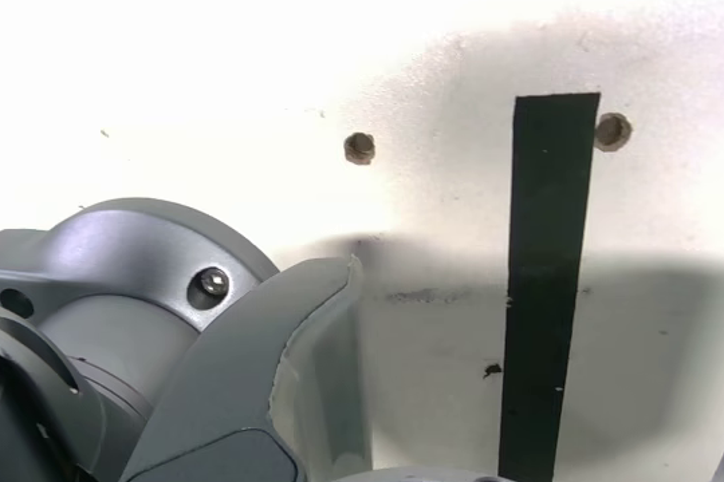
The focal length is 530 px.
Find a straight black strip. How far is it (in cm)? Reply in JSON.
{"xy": [553, 125], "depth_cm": 13.0}
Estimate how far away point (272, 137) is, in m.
0.146
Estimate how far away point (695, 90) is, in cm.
12.1
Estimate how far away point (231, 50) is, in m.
0.136
